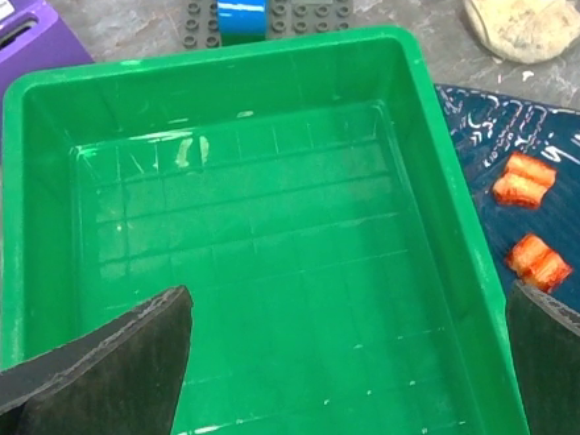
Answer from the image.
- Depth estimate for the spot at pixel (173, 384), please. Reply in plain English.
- 13.7 centimeters or so.
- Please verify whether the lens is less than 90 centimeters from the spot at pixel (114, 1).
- yes
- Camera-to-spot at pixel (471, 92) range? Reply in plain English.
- Close to 37.3 centimeters.
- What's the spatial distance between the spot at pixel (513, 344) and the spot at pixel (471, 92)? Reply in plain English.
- Looks like 27.0 centimeters.
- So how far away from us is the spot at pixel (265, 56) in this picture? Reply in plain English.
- Roughly 35.3 centimeters.
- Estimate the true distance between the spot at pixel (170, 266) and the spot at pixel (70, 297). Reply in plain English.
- Approximately 5.8 centimeters.
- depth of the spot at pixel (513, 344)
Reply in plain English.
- The depth is 13.9 centimeters.
